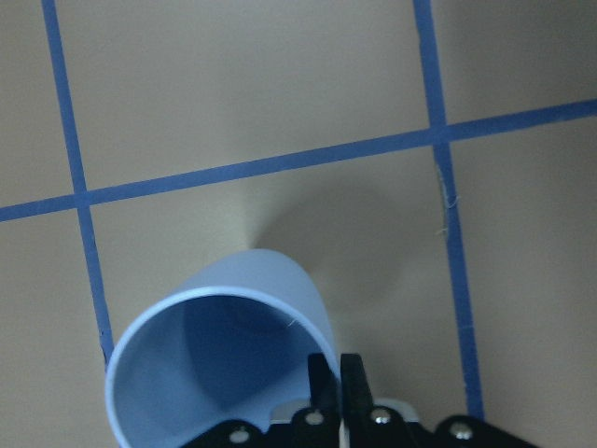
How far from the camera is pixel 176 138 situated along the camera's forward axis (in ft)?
0.925

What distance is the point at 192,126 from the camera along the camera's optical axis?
11.00 inches

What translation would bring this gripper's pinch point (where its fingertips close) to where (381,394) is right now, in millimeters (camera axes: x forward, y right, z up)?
(115, 39, -50)

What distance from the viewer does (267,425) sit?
18.8 cm

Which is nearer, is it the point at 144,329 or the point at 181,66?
the point at 144,329

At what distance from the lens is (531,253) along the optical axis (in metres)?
0.254

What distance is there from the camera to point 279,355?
0.246 metres

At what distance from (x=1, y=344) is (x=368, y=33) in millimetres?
335

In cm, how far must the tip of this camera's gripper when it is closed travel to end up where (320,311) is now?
4.2

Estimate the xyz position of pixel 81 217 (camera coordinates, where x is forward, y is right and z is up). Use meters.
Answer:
(0.298, -0.151, 0.005)

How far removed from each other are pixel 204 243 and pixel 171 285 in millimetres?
38

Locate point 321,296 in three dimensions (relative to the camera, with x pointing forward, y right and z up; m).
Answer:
(0.274, 0.013, -0.045)

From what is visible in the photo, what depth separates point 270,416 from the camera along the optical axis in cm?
12.4

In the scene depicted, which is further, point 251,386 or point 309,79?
point 309,79

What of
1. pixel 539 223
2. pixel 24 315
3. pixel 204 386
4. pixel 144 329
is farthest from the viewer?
pixel 24 315

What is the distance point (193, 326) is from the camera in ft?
0.754

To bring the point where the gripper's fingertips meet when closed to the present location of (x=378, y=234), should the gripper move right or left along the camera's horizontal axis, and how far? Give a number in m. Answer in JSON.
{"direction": "right", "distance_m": 0.035}

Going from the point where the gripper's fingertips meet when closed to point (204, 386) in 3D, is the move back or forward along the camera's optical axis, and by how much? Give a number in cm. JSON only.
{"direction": "forward", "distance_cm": 4.6}

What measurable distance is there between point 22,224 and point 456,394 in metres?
0.314

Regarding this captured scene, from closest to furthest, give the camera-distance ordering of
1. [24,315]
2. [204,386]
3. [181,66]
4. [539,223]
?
[204,386]
[539,223]
[181,66]
[24,315]

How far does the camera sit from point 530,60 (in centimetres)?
24.5

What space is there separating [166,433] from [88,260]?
0.560 feet

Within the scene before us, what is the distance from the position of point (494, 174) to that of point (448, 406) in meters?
0.145

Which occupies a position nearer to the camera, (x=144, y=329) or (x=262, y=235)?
(x=144, y=329)

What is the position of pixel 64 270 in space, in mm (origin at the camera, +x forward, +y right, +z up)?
(303, -166, -31)

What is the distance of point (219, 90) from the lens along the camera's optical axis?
0.275 m

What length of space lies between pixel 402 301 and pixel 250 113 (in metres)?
0.151
